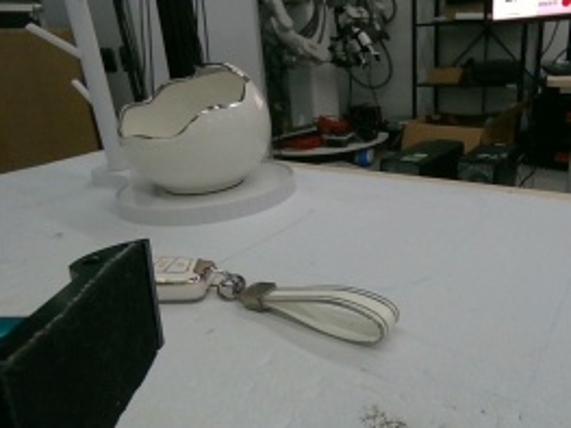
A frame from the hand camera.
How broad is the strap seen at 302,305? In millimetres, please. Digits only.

22

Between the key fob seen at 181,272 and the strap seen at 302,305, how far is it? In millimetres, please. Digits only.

78

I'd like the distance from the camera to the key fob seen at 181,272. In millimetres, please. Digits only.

273

